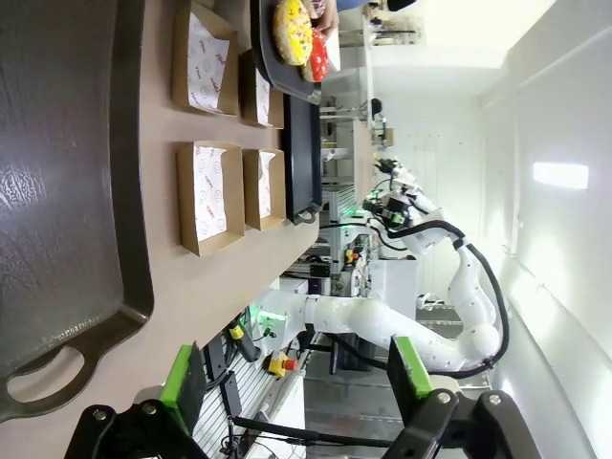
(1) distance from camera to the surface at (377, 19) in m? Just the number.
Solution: 3.649
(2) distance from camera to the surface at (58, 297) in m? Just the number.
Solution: 0.240
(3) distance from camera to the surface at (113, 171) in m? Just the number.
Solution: 0.298
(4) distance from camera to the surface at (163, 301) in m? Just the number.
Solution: 0.389
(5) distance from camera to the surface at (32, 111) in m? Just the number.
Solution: 0.201
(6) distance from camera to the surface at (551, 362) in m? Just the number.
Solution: 2.446
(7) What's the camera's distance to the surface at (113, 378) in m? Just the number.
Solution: 0.298
